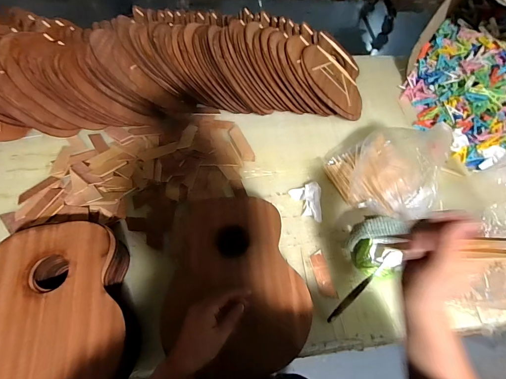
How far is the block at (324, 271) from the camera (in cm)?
63.1
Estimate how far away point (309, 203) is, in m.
0.692
